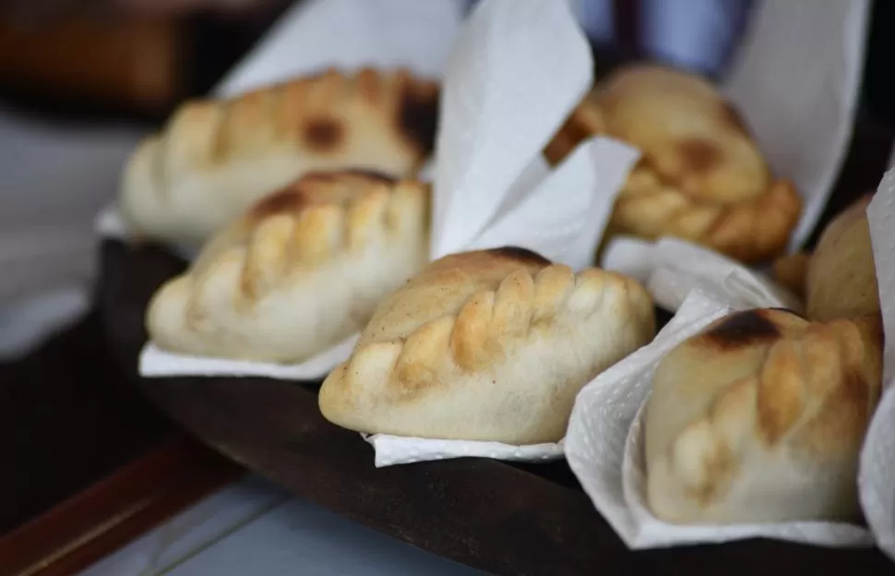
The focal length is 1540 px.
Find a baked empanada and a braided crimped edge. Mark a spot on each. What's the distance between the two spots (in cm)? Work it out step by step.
Baked empanada: at (488, 348), depth ≈ 51.0 cm
Braided crimped edge: at (486, 328), depth ≈ 50.9 cm
Offset in the image plane ≈ 0.7 cm
Depth offset = 51.0 - 50.9 = 0.1 cm
Distance = √(offset in the image plane² + depth offset²) = √(0.7² + 0.1²) = 0.7 cm
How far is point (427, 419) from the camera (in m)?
0.511
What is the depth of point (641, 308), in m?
0.548
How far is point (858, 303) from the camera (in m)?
0.527
